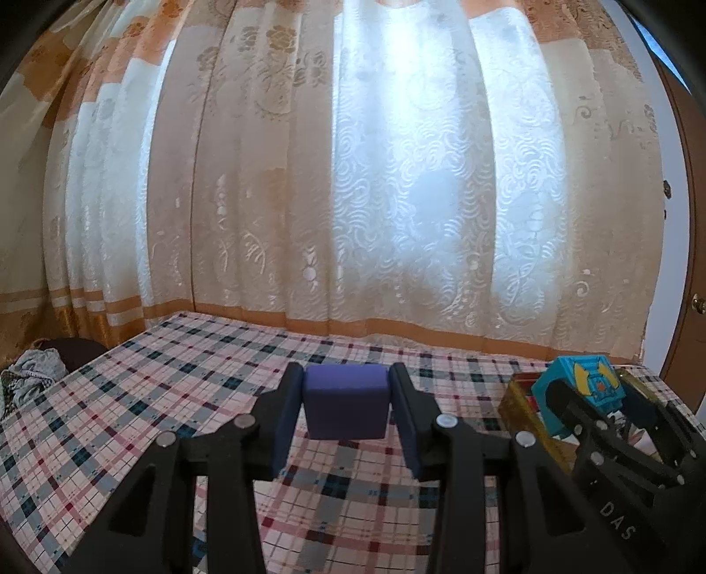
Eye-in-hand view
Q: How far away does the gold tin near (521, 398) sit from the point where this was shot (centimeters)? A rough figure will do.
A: ~25 centimetres.
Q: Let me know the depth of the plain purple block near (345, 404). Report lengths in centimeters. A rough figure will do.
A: ~10 centimetres.
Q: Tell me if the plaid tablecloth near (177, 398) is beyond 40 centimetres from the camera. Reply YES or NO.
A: NO.
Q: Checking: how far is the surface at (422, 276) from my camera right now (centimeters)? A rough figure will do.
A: ~44 centimetres.
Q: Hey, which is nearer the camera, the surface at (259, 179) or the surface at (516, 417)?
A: The surface at (516, 417).
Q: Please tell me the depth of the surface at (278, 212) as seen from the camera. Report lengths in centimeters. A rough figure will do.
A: ~44 centimetres.
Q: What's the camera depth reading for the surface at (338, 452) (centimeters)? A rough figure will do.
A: ~24 centimetres.
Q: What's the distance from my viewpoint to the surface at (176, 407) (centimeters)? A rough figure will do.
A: ~26 centimetres.
